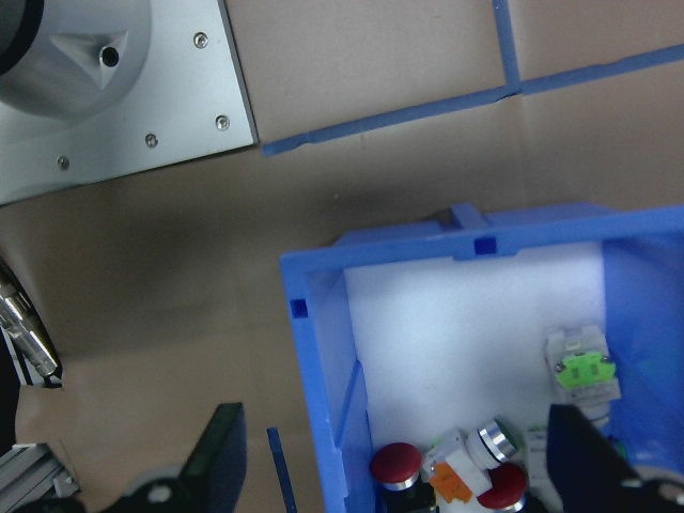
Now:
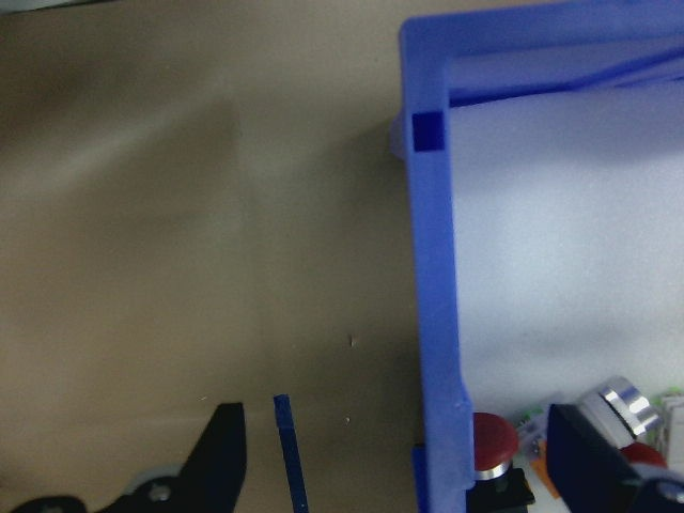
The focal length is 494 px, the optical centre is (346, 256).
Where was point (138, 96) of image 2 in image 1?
[164, 234]
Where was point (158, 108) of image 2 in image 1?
[178, 241]
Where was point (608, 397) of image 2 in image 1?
[481, 433]
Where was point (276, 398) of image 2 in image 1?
[268, 429]
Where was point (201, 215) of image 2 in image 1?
[210, 309]
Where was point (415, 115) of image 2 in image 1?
[291, 301]
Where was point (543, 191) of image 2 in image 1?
[431, 292]
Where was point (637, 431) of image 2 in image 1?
[499, 457]
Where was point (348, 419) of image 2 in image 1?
hidden
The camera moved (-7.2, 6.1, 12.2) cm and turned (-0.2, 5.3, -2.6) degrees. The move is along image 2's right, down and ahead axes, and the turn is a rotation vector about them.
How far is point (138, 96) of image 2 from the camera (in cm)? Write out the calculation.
In image 1: (164, 234)
Lens distortion: small
Corrected for the turn = (164, 234) rotated by (0.2, -5.3, 2.6) degrees = (111, 222)
Disparity in y = 222 - 96 = 126 px
Pixels from centre = 222 - 256 = -34 px
Depth = (focal length · move down - pixels from centre · move ahead) / disparity = (494 · 6.1 - (-34) · 12.2) / 126 = (3013.4 - (-414.8)) / 126 = 3428.2 / 126 = 27.2 cm
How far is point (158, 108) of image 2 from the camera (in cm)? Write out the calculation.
In image 1: (178, 241)
Lens distortion: small
Corrected for the turn = (178, 241) rotated by (0.2, -5.3, 2.6) degrees = (126, 230)
Disparity in y = 230 - 108 = 122 px
Pixels from centre = 230 - 256 = -26 px
Depth = (focal length · move down - pixels from centre · move ahead) / disparity = (494 · 6.1 - (-26) · 12.2) / 122 = (3013.4 - (-317.2)) / 122 = 3330.6 / 122 = 27.3 cm
